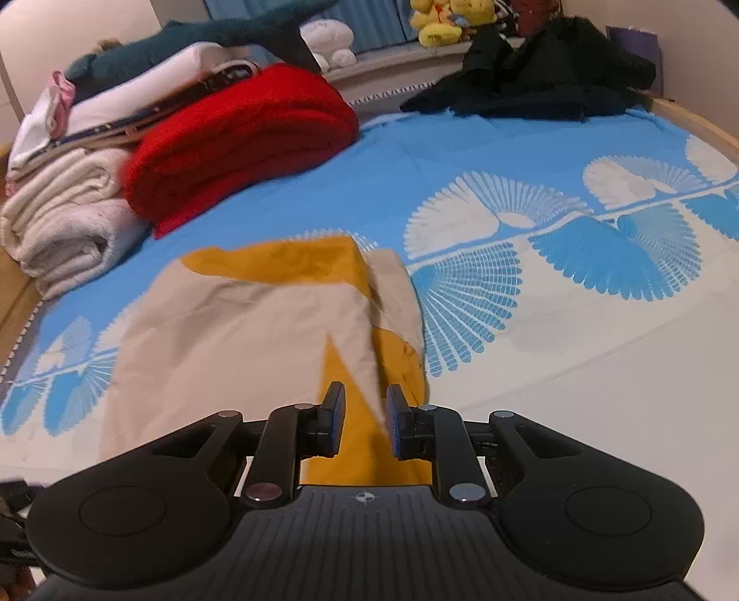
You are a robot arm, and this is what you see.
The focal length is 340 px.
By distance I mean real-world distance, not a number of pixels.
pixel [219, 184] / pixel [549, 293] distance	69.3 centimeters
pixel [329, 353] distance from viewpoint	25.1 centimeters
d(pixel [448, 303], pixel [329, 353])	14.8 centimeters
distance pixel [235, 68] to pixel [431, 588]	88.1 centimeters
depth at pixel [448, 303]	34.3 centimeters
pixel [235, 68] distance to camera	60.6 centimeters
